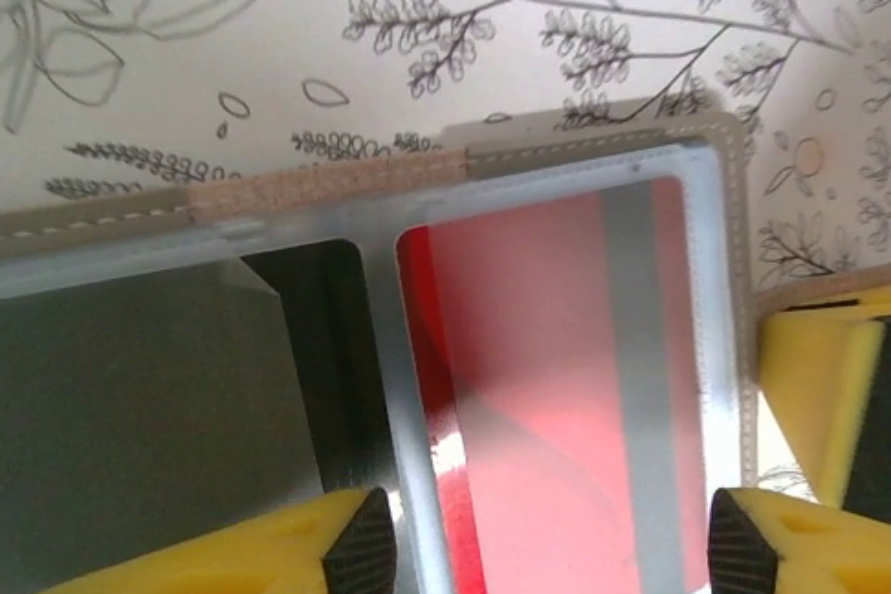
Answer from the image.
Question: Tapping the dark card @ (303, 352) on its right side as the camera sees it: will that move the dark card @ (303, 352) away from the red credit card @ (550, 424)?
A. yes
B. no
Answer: A. yes

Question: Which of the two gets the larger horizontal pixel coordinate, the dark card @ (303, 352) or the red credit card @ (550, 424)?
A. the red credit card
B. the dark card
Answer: A. the red credit card

